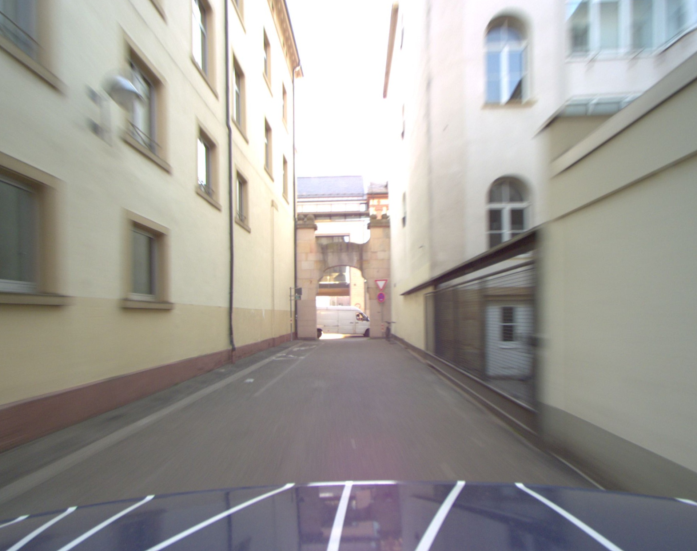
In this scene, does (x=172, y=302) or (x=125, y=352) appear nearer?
(x=125, y=352)

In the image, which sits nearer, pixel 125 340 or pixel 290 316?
pixel 125 340

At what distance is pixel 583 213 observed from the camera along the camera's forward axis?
293 centimetres

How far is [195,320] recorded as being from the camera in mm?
8317

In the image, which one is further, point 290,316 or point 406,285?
point 290,316

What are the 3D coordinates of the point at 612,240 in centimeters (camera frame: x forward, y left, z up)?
(261, -204, 27)

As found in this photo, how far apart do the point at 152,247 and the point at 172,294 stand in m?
1.08

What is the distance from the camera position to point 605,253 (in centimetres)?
266

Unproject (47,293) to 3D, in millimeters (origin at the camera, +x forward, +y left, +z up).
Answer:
(4421, 4006, -250)

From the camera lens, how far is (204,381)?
819 centimetres

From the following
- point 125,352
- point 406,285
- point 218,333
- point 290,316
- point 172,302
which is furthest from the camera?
point 290,316

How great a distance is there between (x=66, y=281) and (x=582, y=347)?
21.0 feet

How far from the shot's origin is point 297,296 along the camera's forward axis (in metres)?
18.3

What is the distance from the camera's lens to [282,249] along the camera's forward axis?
17.6m

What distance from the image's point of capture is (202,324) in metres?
8.62

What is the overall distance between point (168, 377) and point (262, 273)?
7.61 metres

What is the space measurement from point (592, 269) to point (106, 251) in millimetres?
6659

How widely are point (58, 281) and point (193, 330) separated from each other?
12.3 ft

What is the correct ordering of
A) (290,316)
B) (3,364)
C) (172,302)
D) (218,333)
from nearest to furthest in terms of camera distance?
(3,364) < (172,302) < (218,333) < (290,316)

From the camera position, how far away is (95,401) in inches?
195

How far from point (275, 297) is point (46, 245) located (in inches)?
440

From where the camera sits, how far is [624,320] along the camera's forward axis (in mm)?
2435

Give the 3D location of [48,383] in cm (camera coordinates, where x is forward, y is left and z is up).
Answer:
(429, 402, -144)
